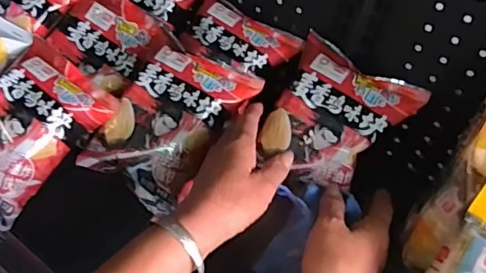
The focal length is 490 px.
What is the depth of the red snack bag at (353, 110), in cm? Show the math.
Endpoints: (350, 61), (292, 175)
True span ≈ 13.7 cm
Apparent span = √((350 − 292)² + (175 − 61)²) = 128 px
Distance from the camera = focal length × true span / apparent span = 490 × 13.7 / 128 = 52.4 cm
